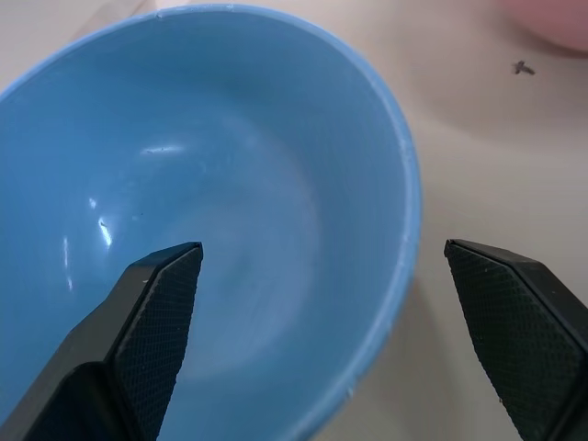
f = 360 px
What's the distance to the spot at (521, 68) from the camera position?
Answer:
156 millimetres
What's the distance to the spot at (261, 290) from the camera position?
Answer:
132 millimetres
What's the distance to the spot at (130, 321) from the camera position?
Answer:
63 millimetres
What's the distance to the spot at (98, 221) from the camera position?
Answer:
152 millimetres
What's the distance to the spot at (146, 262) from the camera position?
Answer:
80 millimetres
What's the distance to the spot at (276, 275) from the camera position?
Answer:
133 millimetres
